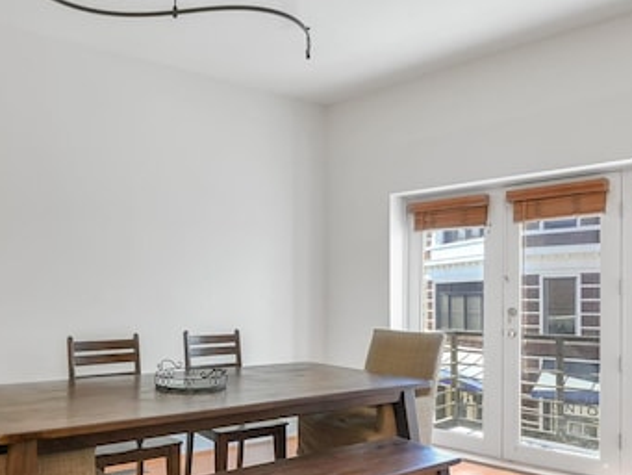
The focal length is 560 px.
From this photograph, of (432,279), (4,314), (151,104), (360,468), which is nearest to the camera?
(360,468)

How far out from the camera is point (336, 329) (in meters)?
5.01

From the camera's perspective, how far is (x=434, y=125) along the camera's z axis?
4566mm

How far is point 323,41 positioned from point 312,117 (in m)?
1.32

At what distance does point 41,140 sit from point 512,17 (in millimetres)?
3008

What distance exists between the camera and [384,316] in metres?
4.70

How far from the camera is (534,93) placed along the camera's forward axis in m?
4.10

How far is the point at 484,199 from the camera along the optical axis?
14.4ft

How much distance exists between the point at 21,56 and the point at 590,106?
3579mm

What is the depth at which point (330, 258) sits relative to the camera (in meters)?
5.12

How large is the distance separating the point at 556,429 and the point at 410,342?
129 cm

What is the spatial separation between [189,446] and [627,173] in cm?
312

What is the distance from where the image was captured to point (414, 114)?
4694 mm

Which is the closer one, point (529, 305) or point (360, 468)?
point (360, 468)

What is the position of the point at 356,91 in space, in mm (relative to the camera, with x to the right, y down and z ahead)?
(298, -1209, 4932)

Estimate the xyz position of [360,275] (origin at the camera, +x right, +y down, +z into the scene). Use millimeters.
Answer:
(345, 338, 4891)

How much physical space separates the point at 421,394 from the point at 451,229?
165 centimetres

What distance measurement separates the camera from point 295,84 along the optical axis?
4652 millimetres

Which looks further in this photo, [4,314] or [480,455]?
[480,455]

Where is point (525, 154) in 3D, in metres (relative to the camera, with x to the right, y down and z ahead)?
(1.36, -0.53, 4.11)

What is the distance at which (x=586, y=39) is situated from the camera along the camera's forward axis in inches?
154

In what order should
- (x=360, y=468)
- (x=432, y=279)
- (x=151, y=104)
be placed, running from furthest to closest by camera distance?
(x=432, y=279)
(x=151, y=104)
(x=360, y=468)

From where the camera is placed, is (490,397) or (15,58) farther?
(490,397)
